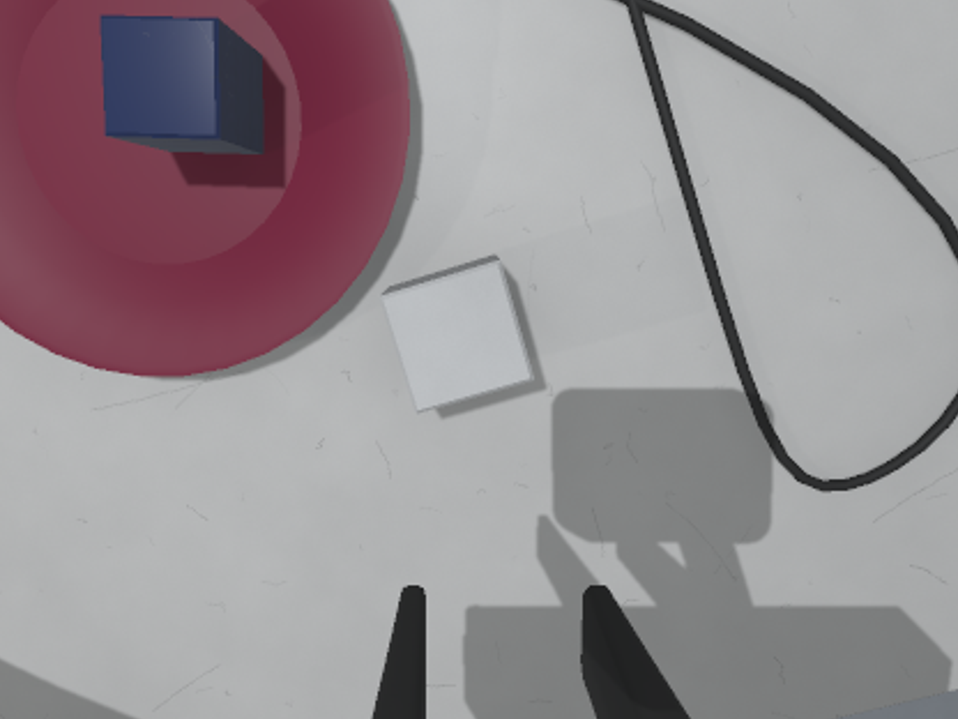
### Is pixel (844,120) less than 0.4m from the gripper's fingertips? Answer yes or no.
Yes.

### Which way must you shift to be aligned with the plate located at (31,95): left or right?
Left.

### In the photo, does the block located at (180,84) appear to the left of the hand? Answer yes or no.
Yes.

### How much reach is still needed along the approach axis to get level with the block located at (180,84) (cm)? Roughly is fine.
12cm.

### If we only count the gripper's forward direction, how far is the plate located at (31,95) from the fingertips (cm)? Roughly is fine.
17cm.

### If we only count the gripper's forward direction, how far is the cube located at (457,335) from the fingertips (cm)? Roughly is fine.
13cm.

